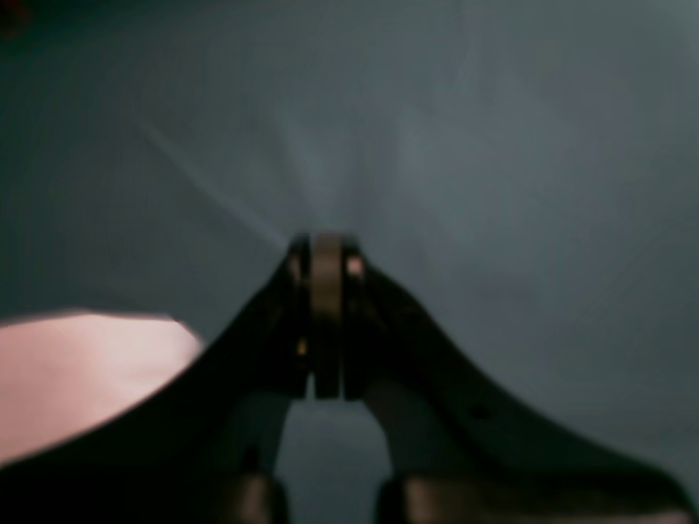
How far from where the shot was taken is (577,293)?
203mm

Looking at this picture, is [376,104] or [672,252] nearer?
[672,252]

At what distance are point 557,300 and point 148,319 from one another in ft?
0.780

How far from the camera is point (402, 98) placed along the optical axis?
0.273 m

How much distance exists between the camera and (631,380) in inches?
7.24

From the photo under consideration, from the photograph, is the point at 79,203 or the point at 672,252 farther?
the point at 79,203

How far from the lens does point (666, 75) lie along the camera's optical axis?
237 mm

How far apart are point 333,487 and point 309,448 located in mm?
21

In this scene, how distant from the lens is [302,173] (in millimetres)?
272

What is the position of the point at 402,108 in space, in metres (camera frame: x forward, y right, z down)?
(0.270, 0.035, -0.103)

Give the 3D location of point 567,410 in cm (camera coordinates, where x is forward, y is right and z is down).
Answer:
(18.4, 9.9, 6.8)

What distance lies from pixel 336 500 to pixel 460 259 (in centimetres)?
13.8

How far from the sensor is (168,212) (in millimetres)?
287

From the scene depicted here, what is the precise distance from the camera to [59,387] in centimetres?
23.8

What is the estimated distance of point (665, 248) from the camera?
0.661ft

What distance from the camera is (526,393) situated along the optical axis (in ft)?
0.624

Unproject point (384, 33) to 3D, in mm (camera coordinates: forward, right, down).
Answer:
(298, 26, -170)

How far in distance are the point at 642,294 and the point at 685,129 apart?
0.100 meters

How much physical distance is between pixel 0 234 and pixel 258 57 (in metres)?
0.256
